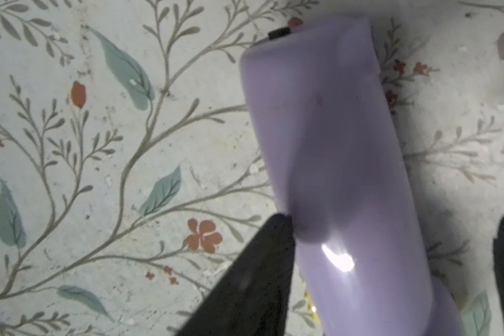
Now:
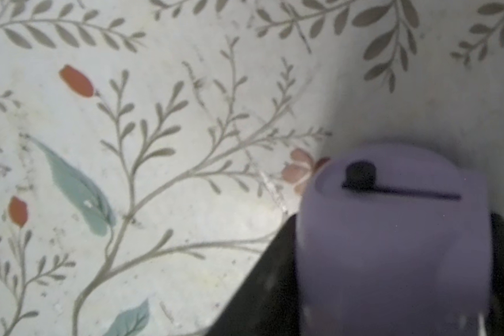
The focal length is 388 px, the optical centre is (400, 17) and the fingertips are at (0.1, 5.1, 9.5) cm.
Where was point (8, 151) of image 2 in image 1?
[72, 41]
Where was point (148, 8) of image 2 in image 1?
out of view
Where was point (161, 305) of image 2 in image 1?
[190, 170]
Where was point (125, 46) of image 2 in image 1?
out of view
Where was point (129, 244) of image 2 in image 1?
[165, 116]
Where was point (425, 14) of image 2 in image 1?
out of view
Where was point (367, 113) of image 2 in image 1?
out of view
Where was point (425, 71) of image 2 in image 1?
out of view
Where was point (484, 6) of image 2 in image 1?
out of view
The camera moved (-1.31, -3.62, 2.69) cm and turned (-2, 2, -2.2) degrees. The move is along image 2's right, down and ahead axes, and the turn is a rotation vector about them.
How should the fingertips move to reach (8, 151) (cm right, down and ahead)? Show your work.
In image 1: (72, 41)
Lens distortion: small
Without the rotation = (72, 41) rotated by (2, -2, 2.2) degrees = (48, 15)
Shift in y = 15 − 151 = -136 px
Pixels from centre = 15 − 17 = -2 px
Depth = (focal length × move down − pixels from centre × move ahead) / shift = (388 × (-3.62) − (-2) × 2.69) / (-136) = (-1404.56 − (-5.38)) / (-136) = -1399.18 / (-136) = 10.3 cm
Right of the camera ≈ -10.5 cm
Down from the camera ≈ 3.3 cm
From the fingertips = (right, down, depth) − fingertips = (-10.5, 3.3, 10.3) − (0.1, 5.1, 9.5) = (-10.6, -1.8, 0.8) cm
If I closed now, would that point be between the fingertips? no
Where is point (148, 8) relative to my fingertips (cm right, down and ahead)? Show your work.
In image 1: out of view, so can't triangulate
Depth ≈ 9.1 cm
Right of the camera = (x − centre x) × depth / focal length = (148 − 400) × 9.1 / 388 = -5.9 cm
Down from the camera = (y − centre y) × depth / focal length = (8 − 17) × 9.1 / 388 = -0.2 cm
From the fingertips = (right, down, depth) − fingertips = (-5.9, -0.2, 9.1) − (0.1, 5.1, 9.5) = (-6.0, -5.3, -0.4) cm
If I closed now, would that point be between the fingertips? no
